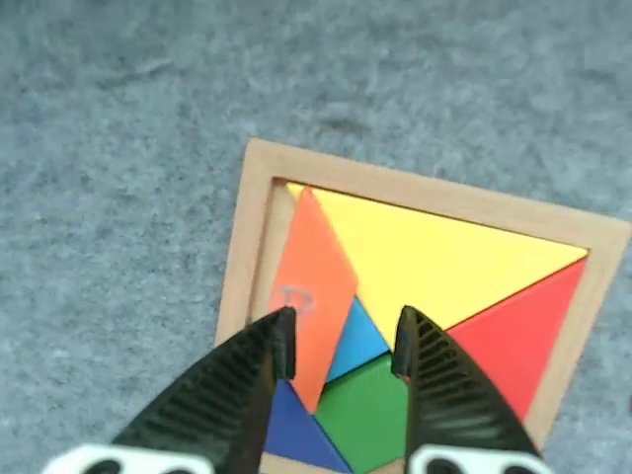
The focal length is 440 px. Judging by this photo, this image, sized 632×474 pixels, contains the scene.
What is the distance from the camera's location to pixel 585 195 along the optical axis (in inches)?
5.56

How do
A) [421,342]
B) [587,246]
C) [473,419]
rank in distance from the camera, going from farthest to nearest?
[587,246], [421,342], [473,419]

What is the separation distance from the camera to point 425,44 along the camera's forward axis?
0.446 feet

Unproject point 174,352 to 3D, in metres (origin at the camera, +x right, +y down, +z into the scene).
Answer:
(-0.059, 0.044, 0.171)

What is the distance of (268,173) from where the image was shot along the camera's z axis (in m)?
0.142

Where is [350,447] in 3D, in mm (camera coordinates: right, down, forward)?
(8, 76, 162)

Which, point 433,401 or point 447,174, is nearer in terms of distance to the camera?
point 433,401

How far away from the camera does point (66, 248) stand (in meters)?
0.165

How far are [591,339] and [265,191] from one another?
0.397 ft

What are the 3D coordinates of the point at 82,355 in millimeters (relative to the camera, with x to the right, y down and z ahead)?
(-96, 47, 175)

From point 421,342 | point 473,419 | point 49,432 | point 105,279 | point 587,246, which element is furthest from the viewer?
point 49,432

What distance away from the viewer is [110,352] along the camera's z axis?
0.569 feet

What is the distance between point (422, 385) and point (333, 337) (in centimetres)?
5.8

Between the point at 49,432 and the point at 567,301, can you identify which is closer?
the point at 567,301

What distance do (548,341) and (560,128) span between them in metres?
0.067

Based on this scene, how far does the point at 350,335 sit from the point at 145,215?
3.29 inches

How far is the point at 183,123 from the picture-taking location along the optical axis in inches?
5.89

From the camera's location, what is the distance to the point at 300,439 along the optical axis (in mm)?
164

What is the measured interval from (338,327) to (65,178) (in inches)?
4.31

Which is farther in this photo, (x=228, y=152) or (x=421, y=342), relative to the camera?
(x=228, y=152)

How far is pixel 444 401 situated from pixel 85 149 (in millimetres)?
141

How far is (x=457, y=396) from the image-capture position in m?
0.091

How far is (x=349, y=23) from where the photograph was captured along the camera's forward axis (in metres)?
0.137
